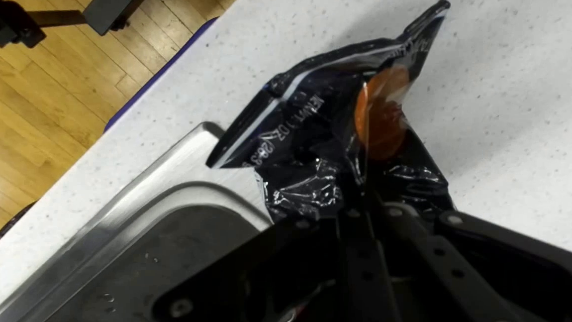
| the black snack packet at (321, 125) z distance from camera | 5.7 inches |
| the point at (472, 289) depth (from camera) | 3.3 inches |
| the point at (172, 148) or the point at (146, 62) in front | The point at (172, 148) |
